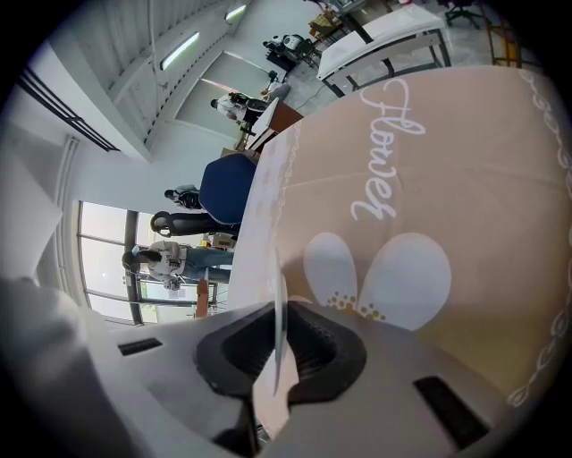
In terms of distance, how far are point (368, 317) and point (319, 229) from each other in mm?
92

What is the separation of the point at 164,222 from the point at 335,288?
1143 millimetres

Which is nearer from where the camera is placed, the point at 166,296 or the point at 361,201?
the point at 361,201

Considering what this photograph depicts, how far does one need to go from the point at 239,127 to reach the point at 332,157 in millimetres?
4120

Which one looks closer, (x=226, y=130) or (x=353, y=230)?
(x=353, y=230)

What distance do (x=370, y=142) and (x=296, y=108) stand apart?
10.463 ft

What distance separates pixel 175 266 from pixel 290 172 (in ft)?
4.937

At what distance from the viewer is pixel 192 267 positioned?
123.6 cm

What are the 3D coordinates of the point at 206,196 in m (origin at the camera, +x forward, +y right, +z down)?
(0.754, -0.499, -0.234)

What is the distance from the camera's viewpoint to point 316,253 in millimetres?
136

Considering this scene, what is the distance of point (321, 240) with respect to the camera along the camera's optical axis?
0.135 metres

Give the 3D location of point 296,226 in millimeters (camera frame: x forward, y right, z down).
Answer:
(171, 13, -9)

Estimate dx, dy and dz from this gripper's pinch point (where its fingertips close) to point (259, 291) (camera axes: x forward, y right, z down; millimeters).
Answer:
(112, -38, 45)

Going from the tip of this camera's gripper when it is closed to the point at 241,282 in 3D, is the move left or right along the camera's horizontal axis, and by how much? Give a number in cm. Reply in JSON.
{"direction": "left", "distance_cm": 9.3}

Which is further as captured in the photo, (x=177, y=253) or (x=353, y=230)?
(x=177, y=253)

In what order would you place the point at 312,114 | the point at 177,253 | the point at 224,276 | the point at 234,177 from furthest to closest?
the point at 224,276
the point at 177,253
the point at 234,177
the point at 312,114

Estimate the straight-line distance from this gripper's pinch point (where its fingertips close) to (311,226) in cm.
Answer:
8.2

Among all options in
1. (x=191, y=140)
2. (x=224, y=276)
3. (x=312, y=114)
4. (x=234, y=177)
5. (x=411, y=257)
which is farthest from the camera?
(x=191, y=140)

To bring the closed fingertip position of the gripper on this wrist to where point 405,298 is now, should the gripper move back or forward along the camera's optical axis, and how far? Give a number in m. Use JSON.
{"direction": "back", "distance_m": 0.041}

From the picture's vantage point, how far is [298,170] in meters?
0.188

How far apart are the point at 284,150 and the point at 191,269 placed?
1510 millimetres

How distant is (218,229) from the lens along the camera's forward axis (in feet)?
3.477

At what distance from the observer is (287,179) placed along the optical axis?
20.7cm

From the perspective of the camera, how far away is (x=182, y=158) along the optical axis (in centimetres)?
242.2

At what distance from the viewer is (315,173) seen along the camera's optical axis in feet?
0.517

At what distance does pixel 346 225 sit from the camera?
11.4 cm

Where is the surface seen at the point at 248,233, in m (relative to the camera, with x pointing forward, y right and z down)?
(0.300, -0.087, 0.000)
